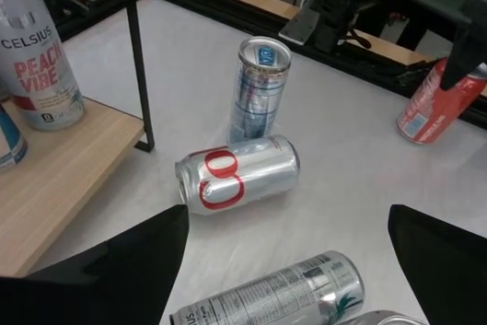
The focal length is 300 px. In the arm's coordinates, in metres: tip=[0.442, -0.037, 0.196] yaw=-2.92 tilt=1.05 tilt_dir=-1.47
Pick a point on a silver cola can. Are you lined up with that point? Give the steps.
Silver cola can: pixel (238, 176)
Spot straight below the gripper: (234, 312)
Offset right in the image ≈ -0.003 m
Offset up in the image ≈ 0.120 m
Image right, in the arm's axes = (cos(yaw), sin(yaw)) = (cos(-2.92), sin(-2.92)) = (-0.976, -0.220)
Image up, in the arm's axes = (-sin(yaw), cos(yaw)) = (0.220, -0.976)
Move = offset right · image right + offset up · image up = -0.003 · (-0.976, -0.220) + 0.120 · (0.220, -0.976) = (0.029, -0.116) m
Goal = tip + move = (0.442, -0.037) + (0.029, -0.116) = (0.471, -0.153) m
Distance to move = √(0.029² + (-0.116)²) = 0.120 m
Lined up (within 0.02 m)? 0.120 ≥ 0.02, so no
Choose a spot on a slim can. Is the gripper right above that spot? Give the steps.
Slim can: pixel (260, 84)
Spot straight below the gripper: (234, 312)
Offset right in the image ≈ 0.009 m
Offset up in the image ≈ 0.193 m
Image right, in the arm's axes = (cos(yaw), sin(yaw)) = (cos(-2.92), sin(-2.92)) = (-0.976, -0.220)
Image up, in the arm's axes = (-sin(yaw), cos(yaw)) = (0.220, -0.976)
Move = offset right · image right + offset up · image up = 0.009 · (-0.976, -0.220) + 0.193 · (0.220, -0.976) = (0.034, -0.190) m
Goal = tip + move = (0.442, -0.037) + (0.034, -0.190) = (0.476, -0.227) m
Distance to move = √(0.034² + (-0.190)²) = 0.193 m
Lined up (within 0.02 m)? 0.193 ≥ 0.02, so no
